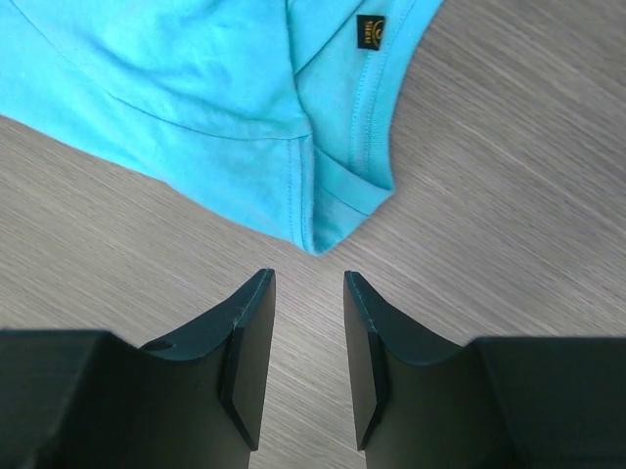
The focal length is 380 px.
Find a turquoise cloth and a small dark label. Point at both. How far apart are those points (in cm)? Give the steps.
Turquoise cloth: at (250, 105), depth ≈ 20.1 cm
Small dark label: at (370, 24), depth ≈ 19.4 cm
Difference in the image plane ≈ 7.3 cm
Depth difference = 20.1 - 19.4 = 0.7 cm
Distance = sqrt(difference in the image plane^2 + depth difference^2) = sqrt(7.3^2 + 0.7^2) = 7.3 cm
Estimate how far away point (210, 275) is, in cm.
25.0
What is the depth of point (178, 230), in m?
0.244
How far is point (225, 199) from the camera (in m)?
0.212
